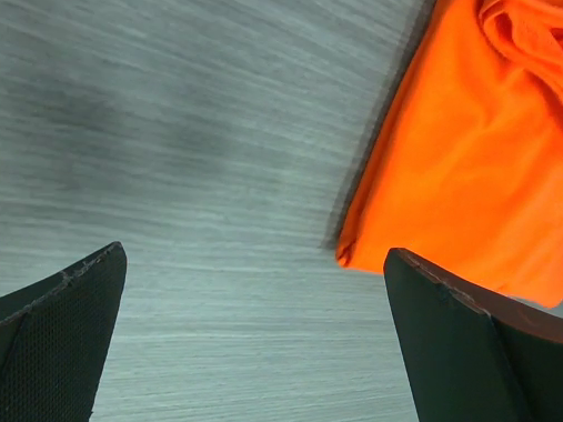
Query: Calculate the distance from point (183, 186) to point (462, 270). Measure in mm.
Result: About 175 mm
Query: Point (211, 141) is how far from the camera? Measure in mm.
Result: About 186 mm
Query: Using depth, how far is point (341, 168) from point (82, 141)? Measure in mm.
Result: About 124 mm
